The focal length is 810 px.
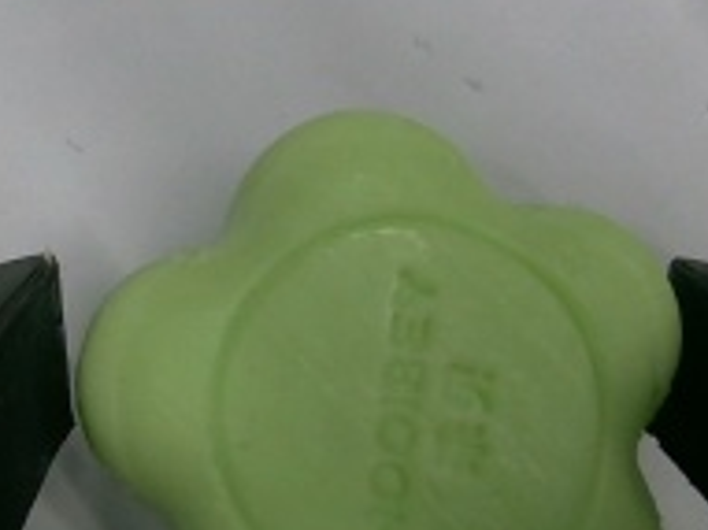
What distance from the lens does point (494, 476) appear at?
7.9 cm

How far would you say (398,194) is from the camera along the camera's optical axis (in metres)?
0.082

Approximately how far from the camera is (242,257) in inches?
3.21

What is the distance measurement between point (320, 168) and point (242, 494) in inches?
1.32

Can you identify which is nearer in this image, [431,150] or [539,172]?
[431,150]

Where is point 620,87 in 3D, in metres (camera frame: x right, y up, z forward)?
(0.040, 0.027, 0.127)

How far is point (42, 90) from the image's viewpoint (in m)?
0.113

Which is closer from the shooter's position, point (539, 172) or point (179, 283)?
point (179, 283)

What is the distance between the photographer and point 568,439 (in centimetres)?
8.0

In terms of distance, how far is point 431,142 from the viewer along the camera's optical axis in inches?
3.46

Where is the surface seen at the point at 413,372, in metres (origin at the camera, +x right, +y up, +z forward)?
(0.006, -0.010, 0.079)

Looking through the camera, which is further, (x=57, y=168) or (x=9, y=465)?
(x=57, y=168)

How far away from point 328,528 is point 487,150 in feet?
0.215

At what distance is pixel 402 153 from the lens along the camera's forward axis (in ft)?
0.278

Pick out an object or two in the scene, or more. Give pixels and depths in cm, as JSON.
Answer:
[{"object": "green flower-shaped soap", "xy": [394, 428], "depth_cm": 7.8}]

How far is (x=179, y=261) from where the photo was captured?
7.4 cm

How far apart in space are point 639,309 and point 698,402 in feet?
0.043

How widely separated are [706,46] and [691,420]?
67 mm
